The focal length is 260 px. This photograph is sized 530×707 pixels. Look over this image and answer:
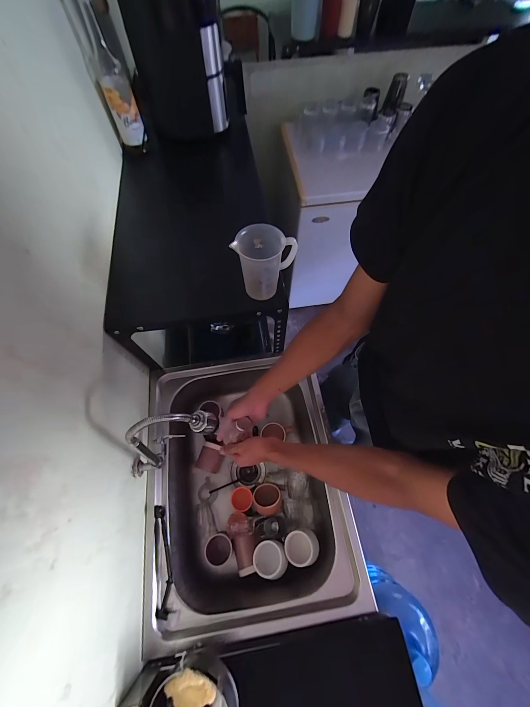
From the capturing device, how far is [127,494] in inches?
22.24

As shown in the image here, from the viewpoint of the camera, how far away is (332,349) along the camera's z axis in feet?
1.613

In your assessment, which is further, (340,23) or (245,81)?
(340,23)

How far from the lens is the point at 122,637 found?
474 millimetres

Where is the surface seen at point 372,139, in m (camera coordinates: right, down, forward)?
(0.453, -0.905, 1.119)

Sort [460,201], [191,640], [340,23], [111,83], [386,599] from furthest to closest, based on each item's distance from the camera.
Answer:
[340,23]
[386,599]
[111,83]
[191,640]
[460,201]

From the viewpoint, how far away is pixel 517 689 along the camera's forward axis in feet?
3.620

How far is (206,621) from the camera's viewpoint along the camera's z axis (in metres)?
0.554

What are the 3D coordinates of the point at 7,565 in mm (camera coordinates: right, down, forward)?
(-285, 234, 292)

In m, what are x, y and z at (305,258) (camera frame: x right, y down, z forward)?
(0.208, -0.495, 1.373)

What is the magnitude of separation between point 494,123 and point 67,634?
73.5cm

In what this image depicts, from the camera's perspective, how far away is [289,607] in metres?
0.561

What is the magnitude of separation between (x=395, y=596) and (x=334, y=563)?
0.536 m

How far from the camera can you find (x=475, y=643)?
109.9 cm

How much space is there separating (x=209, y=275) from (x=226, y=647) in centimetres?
81.5

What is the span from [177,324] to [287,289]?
41.58 inches

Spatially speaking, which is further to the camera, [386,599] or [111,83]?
[386,599]

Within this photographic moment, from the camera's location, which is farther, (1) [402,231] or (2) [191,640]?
(2) [191,640]

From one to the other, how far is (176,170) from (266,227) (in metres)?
0.695

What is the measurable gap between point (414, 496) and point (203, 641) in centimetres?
54.7

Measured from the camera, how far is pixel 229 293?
0.760 metres

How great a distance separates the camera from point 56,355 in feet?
1.330

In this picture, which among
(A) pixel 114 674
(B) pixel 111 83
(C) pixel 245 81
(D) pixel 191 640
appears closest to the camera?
(A) pixel 114 674
